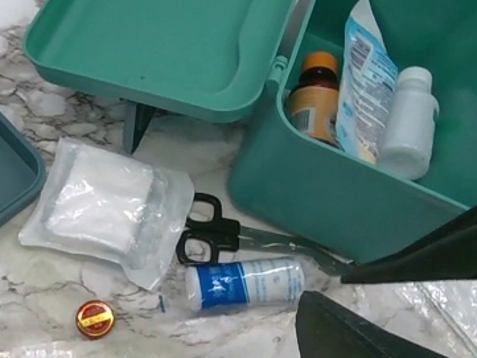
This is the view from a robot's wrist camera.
If a line-scan sensor read this frame column by column starting from the left edge, which would it capture first, the brown bottle located at 313,101 or the small packet located at 111,206?
A. the small packet B. the brown bottle
=> A
Which direction, left or right, should a viewer glance to move from the brown bottle located at 313,101 over to the small packet located at 111,206 in this picture?
A. right B. left
=> B
In top-left-origin pixel coordinates, would checking whether the y of the small packet located at 111,206 exceeds the y of the brown bottle located at 313,101 return true?
A. no B. yes
=> B
